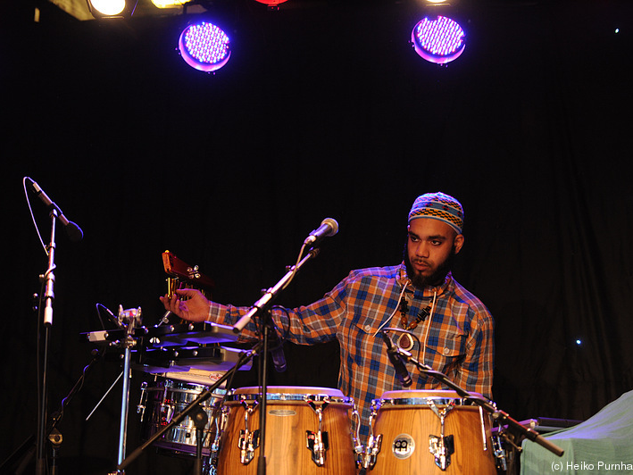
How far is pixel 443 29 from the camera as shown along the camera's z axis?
4.41 meters

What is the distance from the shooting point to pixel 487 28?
4.65 meters

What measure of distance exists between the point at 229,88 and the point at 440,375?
3038mm

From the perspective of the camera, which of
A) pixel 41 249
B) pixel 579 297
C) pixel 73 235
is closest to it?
pixel 73 235

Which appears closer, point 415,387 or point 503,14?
point 415,387

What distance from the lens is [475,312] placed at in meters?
3.76

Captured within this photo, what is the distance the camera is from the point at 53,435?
131 inches

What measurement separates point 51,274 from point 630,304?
3.36 metres

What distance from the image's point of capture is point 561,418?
4135 millimetres

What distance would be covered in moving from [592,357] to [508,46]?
7.02 feet

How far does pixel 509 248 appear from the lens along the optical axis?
4.37m

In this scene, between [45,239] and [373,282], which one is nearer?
[373,282]

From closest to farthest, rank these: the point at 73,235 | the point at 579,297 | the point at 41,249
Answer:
1. the point at 73,235
2. the point at 579,297
3. the point at 41,249

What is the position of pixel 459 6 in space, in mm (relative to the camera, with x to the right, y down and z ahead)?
(931, -1504, 4372)

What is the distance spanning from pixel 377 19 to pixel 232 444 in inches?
127

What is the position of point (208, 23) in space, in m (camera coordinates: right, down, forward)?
(-0.74, -1.46, 4.61)

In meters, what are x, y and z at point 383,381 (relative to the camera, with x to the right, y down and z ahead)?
(0.37, 0.80, 3.74)

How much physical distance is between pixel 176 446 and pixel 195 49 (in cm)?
265

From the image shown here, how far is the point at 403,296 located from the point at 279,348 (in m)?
1.00

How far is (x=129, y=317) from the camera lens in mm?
3330

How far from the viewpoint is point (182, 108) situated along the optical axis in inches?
197

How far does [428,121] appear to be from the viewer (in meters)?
4.62

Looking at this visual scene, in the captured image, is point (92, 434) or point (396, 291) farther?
point (92, 434)
